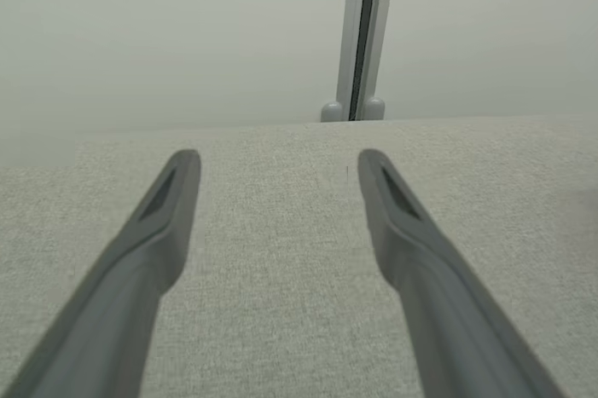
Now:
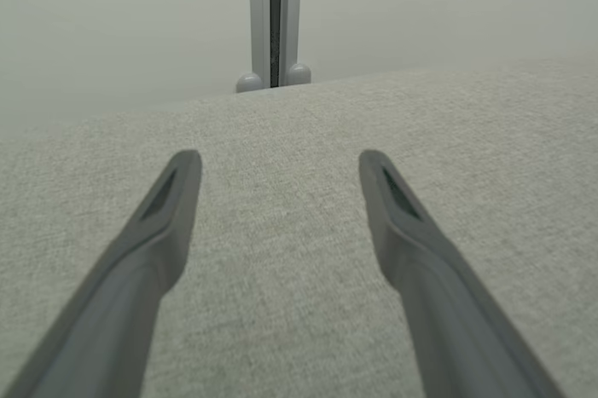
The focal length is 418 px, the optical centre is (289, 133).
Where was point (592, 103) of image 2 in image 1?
[587, 159]
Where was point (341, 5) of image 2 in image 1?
[418, 52]
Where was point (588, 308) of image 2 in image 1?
[517, 268]
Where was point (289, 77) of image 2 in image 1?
[366, 108]
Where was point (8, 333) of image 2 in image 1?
[223, 234]
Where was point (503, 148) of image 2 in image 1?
[504, 182]
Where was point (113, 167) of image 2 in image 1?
[258, 163]
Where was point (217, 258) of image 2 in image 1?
[321, 216]
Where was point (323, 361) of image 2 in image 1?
[372, 266]
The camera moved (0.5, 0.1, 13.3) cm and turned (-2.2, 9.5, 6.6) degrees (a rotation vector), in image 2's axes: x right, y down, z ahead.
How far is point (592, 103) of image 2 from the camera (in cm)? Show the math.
Same point in image 1: (587, 159)
Lens distortion: too large to triangulate
Depth ≈ 25.4 cm
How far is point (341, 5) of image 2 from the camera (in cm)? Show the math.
Same point in image 1: (418, 52)
Lens distortion: small
Without the rotation = (418, 52) rotated by (2.2, -9.5, -6.6) degrees = (335, 28)
Shift in y = 28 - 5 = 23 px
Pixels from centre = 28 - 133 = -105 px
Depth = (focal length * move down - pixels from centre * move ahead) / shift = (418 * 0.1 - (-105) * 13.3) / 23 = (41.8 - (-1396.5)) / 23 = 1438.3 / 23 = 62.5 cm
